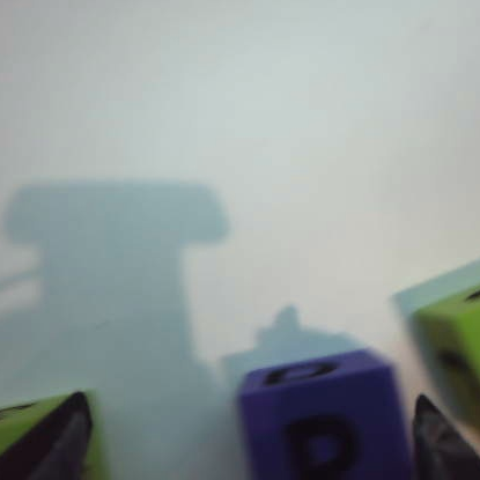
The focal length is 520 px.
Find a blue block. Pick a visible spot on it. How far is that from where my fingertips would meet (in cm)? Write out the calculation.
Where the fingertips would meet: pixel (248, 414), depth ≈ 9.5 cm
Blue block: pixel (322, 416), depth ≈ 15.8 cm
Ahead = object depth - fingertip depth = 15.8 - 9.5 = 6.3 cm
Right of the fingertips ≈ 1.6 cm
Down from the fingertips ≈ 2.6 cm
Total distance = √(ahead² + right² + down²) = √(6.3² + 1.6² + 2.6²) = 7.0 cm
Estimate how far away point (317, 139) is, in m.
0.23
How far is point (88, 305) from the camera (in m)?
0.21
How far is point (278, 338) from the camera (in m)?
0.21
